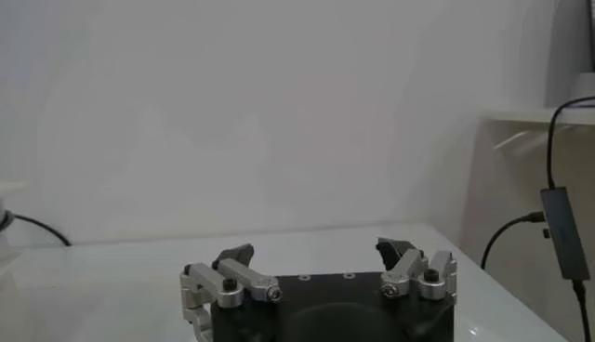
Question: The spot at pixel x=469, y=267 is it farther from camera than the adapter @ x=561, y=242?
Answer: Yes.

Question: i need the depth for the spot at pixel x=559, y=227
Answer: Around 375 millimeters.

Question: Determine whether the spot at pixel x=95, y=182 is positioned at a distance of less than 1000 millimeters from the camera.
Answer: Yes.

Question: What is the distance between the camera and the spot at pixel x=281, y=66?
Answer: The camera is 535 millimeters from the spot at pixel x=281, y=66.

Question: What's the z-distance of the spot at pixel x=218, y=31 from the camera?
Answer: It's about 518 millimeters away.

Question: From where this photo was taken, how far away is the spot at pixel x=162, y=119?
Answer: 555 millimeters from the camera.

